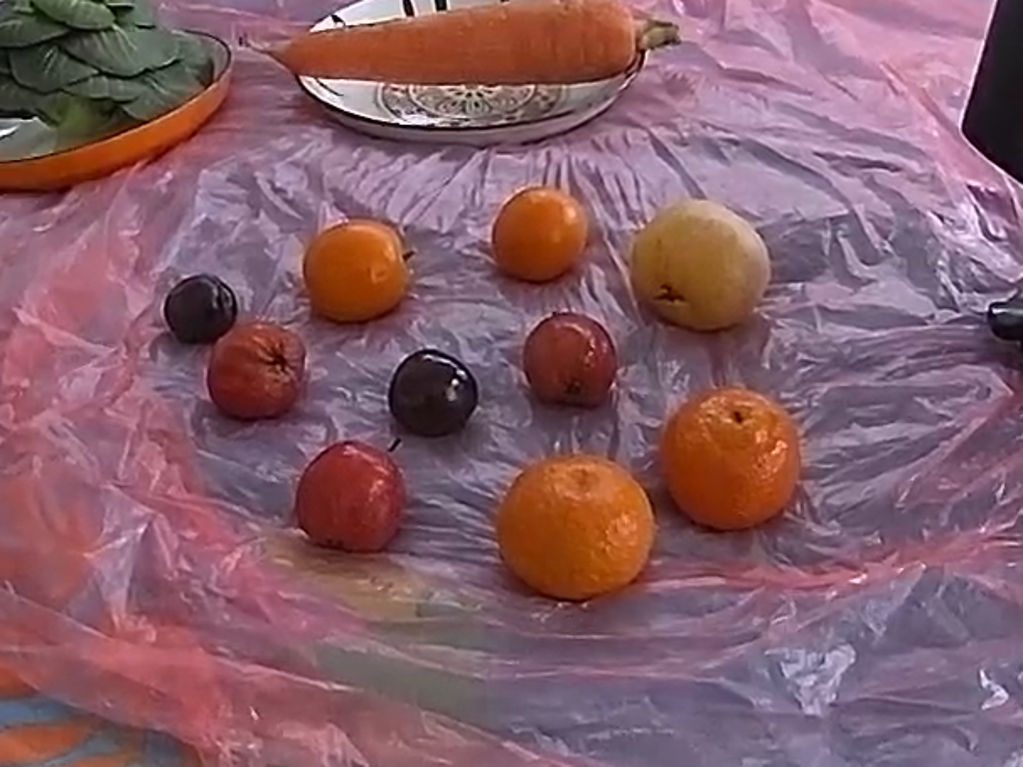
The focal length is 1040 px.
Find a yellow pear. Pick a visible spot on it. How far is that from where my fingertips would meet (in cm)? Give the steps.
Where the fingertips would meet: at (561, 750), depth ~ 13.1 cm
Yellow pear: at (700, 260), depth ~ 37.4 cm
Forward = object depth - fingertip depth = 37.4 - 13.1 = 24.3 cm
Right of the fingertips ~ 5.1 cm
Down from the fingertips ~ -11.6 cm
Straight-line distance = sqrt(forward**2 + right**2 + down**2) = sqrt(24.3**2 + 5.1**2 + (-11.6)**2) = 27.4 cm
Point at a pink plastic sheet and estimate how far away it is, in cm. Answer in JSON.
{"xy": [730, 695], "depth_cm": 27.3}
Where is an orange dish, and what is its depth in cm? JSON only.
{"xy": [88, 162], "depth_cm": 46.6}
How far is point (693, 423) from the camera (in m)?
0.319
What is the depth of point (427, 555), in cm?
31.3
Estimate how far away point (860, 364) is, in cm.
37.2
